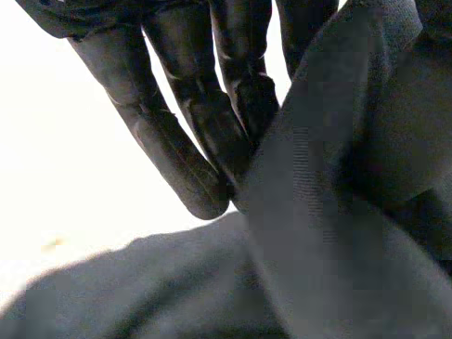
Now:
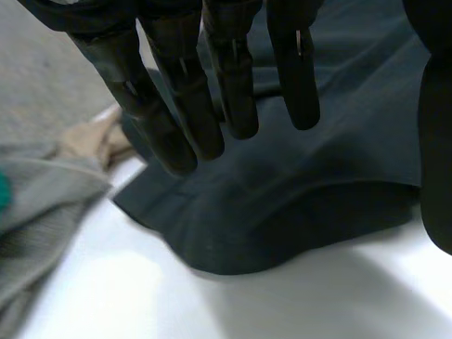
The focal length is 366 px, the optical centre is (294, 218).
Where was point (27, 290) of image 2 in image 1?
out of view
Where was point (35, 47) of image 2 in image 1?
out of view
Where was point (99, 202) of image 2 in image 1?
out of view
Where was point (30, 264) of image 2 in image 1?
out of view
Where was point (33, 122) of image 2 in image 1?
out of view
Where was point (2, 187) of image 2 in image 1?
out of view
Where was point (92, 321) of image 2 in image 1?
out of view
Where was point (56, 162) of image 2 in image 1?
out of view
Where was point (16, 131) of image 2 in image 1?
out of view
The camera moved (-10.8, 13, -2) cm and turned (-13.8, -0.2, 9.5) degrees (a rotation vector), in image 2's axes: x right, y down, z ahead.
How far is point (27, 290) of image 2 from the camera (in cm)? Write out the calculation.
Match in image 1: out of view, so can't triangulate
Depth by eye: about 28.5 cm
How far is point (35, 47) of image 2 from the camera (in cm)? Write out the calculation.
Match in image 1: out of view, so can't triangulate
Depth by eye: about 53.1 cm
